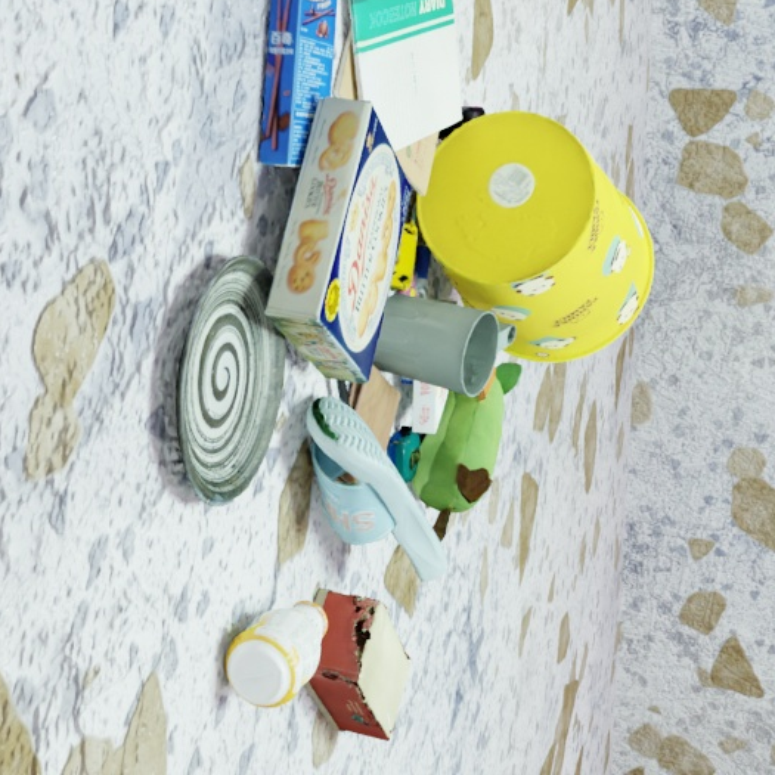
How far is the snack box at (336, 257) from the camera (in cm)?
108.6
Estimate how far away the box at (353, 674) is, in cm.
125.8
